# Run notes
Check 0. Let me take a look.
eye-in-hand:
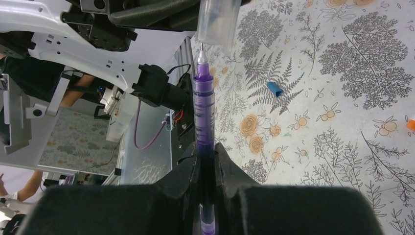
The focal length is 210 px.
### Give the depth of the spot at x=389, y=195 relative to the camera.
around 192 millimeters

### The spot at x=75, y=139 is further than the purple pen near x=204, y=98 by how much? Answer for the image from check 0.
around 2112 millimeters

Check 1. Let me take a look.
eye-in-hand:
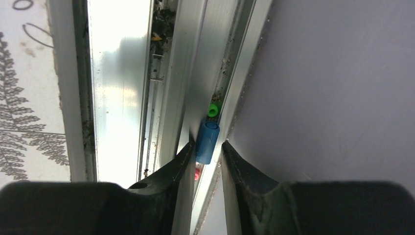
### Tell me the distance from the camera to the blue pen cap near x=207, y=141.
around 140 millimeters

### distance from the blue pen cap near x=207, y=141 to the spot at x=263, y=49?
around 66 millimeters

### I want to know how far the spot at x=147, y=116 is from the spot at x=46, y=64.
around 54 millimeters

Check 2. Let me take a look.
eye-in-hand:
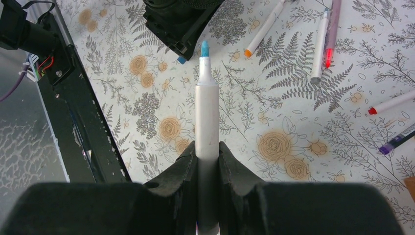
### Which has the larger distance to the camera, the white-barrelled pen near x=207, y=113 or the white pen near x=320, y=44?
the white pen

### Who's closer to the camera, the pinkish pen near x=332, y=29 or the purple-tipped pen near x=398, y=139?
the purple-tipped pen

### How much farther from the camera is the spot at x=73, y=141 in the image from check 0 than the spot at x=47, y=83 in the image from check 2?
1689 millimeters

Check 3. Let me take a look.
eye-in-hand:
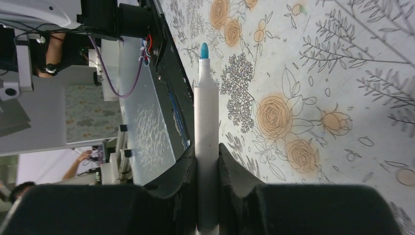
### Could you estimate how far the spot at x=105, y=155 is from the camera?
around 2053 millimeters

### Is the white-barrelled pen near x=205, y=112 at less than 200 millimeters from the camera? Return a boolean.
true

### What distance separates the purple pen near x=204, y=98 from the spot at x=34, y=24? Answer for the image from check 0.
around 333 millimeters

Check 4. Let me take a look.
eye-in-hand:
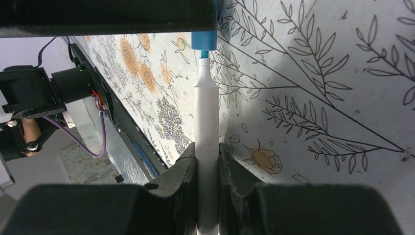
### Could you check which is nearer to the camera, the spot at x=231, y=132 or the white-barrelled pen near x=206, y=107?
the white-barrelled pen near x=206, y=107

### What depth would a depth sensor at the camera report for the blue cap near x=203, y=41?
around 100 millimeters

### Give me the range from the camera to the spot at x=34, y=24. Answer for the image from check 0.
around 291 millimeters

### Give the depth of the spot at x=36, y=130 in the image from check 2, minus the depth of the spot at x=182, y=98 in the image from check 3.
118 millimeters

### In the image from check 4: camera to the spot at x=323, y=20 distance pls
around 69 millimeters

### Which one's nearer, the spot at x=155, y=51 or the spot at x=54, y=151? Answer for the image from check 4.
the spot at x=155, y=51

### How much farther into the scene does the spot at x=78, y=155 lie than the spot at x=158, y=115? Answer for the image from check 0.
around 1404 millimeters

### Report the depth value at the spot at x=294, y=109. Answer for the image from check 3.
around 170 millimeters

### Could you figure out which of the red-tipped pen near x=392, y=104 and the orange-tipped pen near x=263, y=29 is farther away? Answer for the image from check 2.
the orange-tipped pen

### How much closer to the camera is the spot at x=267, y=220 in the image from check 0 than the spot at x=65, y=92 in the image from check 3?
2220 millimeters

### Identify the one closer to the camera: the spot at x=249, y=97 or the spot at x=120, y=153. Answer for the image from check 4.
the spot at x=249, y=97

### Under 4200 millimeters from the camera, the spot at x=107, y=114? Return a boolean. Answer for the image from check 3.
true

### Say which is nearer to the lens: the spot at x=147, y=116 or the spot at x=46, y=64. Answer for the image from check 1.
the spot at x=46, y=64

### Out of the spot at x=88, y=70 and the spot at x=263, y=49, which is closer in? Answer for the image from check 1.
the spot at x=88, y=70

